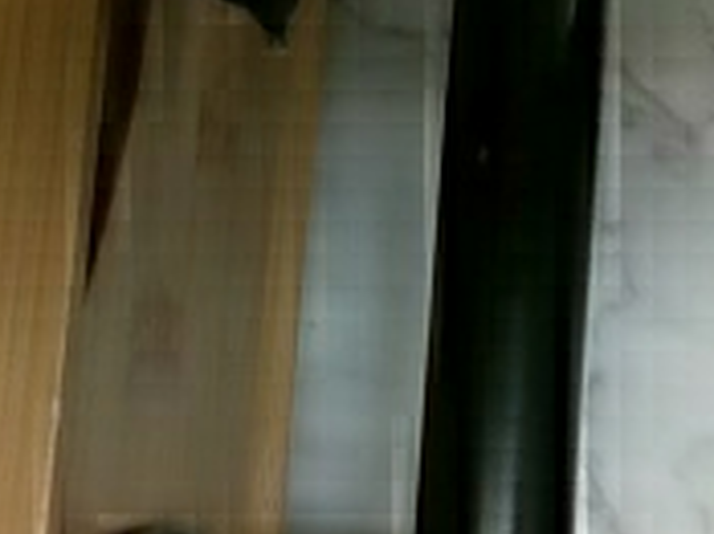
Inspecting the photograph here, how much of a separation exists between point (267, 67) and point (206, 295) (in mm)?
50

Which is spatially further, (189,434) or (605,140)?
(605,140)

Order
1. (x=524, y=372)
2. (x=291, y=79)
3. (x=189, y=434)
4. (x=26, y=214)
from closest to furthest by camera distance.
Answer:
(x=26, y=214)
(x=524, y=372)
(x=189, y=434)
(x=291, y=79)

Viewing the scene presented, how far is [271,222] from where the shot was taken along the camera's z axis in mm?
245

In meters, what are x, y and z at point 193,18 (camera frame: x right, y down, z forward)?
(-0.024, -0.037, 0.186)

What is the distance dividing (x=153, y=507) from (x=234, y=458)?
0.152 ft

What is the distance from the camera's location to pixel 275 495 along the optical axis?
0.818ft

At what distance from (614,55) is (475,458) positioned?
125 millimetres

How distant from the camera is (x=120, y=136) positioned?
15.7 cm

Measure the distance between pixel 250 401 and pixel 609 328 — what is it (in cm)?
7.6

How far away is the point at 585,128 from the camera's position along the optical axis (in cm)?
17.7

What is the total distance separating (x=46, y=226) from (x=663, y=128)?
0.522ft

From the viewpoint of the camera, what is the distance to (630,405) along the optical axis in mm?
256

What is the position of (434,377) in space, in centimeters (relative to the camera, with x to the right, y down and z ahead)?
(1.1, 1.5, 17.7)

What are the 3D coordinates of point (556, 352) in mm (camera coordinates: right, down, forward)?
(27, 12, 173)

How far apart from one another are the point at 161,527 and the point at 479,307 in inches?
2.24

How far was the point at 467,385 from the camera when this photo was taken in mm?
172

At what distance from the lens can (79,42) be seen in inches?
5.54

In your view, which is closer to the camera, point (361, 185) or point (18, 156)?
point (18, 156)

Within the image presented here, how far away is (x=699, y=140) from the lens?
0.856 ft

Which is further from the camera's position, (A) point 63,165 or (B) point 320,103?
(B) point 320,103

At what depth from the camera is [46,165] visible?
13.9cm

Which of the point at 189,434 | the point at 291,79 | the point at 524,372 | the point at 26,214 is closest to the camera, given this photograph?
the point at 26,214
